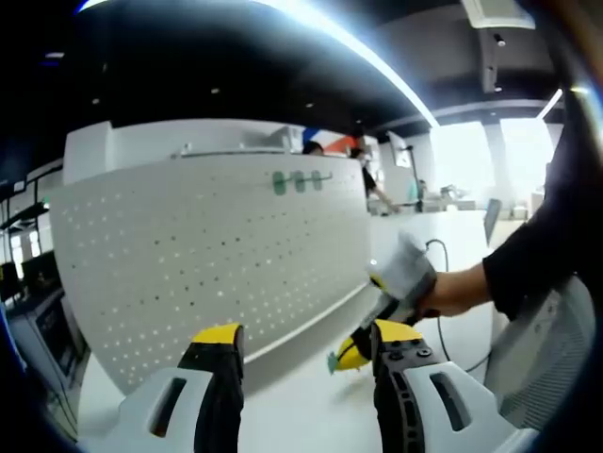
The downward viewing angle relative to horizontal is 7°.
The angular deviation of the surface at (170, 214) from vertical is 0°.
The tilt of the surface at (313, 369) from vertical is 90°.
